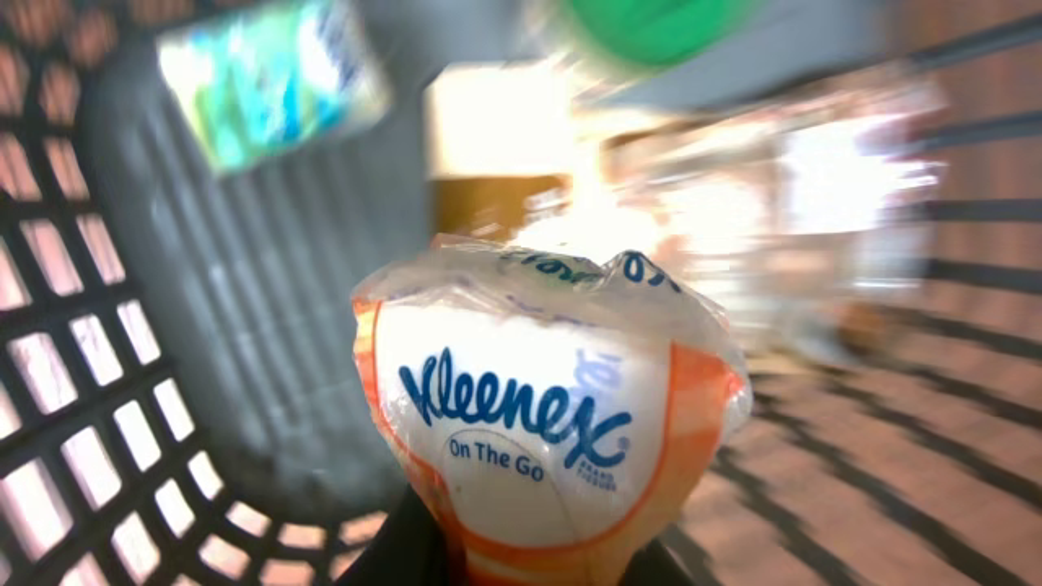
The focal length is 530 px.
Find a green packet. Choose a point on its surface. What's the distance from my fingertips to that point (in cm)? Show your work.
Where the fingertips would meet: at (517, 481), depth: about 9.5 cm
Green packet: at (272, 75), depth: about 20.1 cm
Forward = object depth - fingertip depth = 20.1 - 9.5 = 10.6 cm
Right of the fingertips: about -9.5 cm
Down from the fingertips: about -11.8 cm
Total distance = sqrt(forward^2 + right^2 + down^2) = sqrt(10.6^2 + (-9.5)^2 + (-11.8)^2) = 18.5 cm
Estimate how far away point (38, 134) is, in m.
0.188
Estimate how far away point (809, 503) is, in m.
0.193
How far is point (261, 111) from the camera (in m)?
0.203
